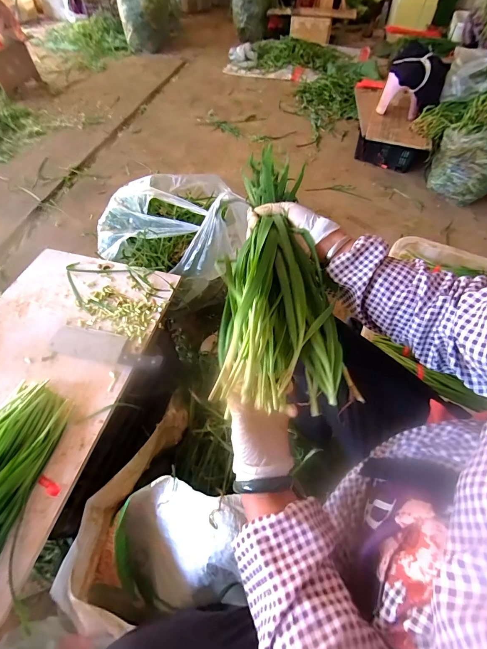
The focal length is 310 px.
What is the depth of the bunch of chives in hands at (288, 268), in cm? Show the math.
Edge pixels: (251, 158), (315, 415)
Actual size ≈ 37.1 cm
Size in pixels = √((315 − 251)² + (415 − 158)²) = 265 px
Depth = focal length × actual size / size in pixels = 310 × 37.1 / 265 = 43.4 cm
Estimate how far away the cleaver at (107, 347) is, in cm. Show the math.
Edge pixels: (52, 337), (162, 361)
Actual size ≈ 24.0 cm
Size in pixels = √((162 − 52)² + (361 − 337)²) = 113 px
Depth = focal length × actual size / size in pixels = 310 × 24.0 / 113 = 65.8 cm
